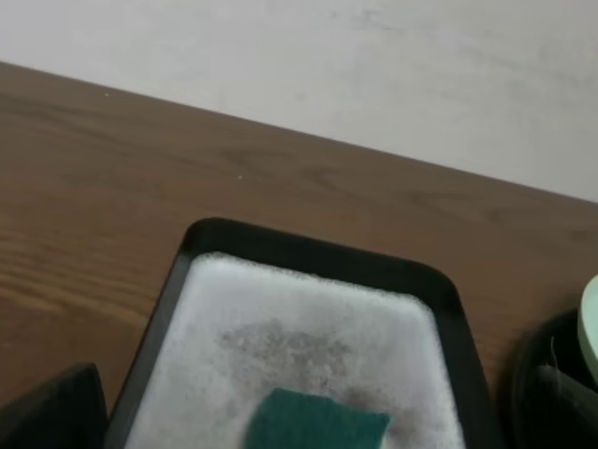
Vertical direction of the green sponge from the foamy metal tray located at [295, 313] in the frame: down
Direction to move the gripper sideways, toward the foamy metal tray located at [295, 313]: left.
